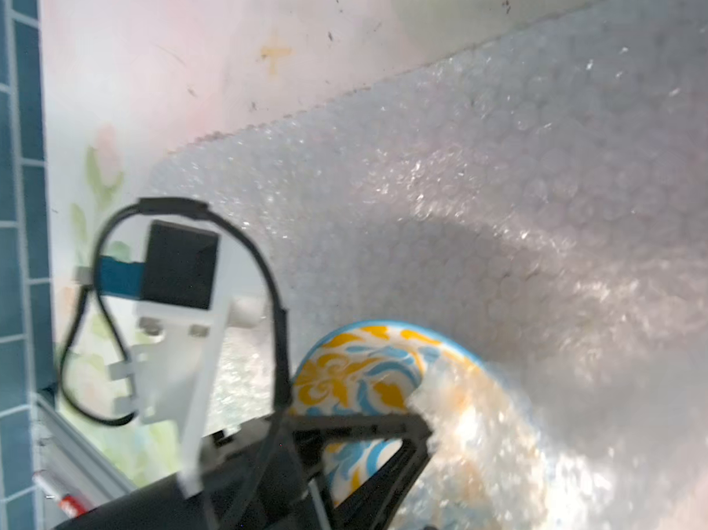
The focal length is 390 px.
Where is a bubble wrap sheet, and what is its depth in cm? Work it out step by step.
Pixel: (583, 195)
Edge pixels: (503, 37), (624, 373)
Size in the image = sqrt((624 - 503)^2 + (373 - 37)^2) = 357 px
Real size: about 13.6 cm
Depth = focal length * real size / size in the image = 390 * 13.6 / 357 = 14.9 cm
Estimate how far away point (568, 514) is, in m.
0.176
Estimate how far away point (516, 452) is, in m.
0.181
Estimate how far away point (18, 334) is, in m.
0.468
